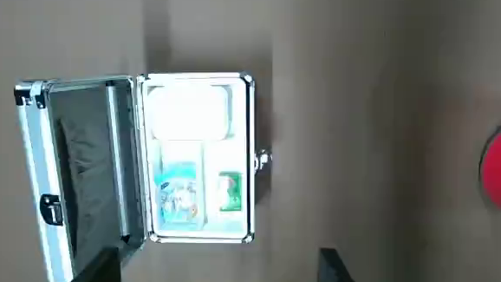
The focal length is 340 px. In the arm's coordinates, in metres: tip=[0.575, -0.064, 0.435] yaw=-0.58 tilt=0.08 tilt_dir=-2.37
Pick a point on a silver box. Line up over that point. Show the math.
Silver box: pixel (139, 157)
Going straight down, the gripper lands at: (240, 133)
Gap right in the image: about -0.148 m
Gap up in the image: about -0.036 m
Image right, in the arm's axes = (cos(yaw), sin(yaw)) = (cos(-0.58), sin(-0.58)) = (0.836, -0.548)
Image up, in the arm's axes = (-sin(yaw), cos(yaw)) = (0.548, 0.836)
Move = gap right * image right + gap up * image up = -0.148 * (0.836, -0.548) + (-0.036) * (0.548, 0.836) = (-0.143, 0.051) m
Goal = tip + move = (0.575, -0.064) + (-0.143, 0.051) = (0.432, -0.013) m
Length of the move = sqrt((-0.143)^2 + 0.051^2) = 0.152 m
Lined up already (within 0.02 m)? 0.152 >= 0.02, so no
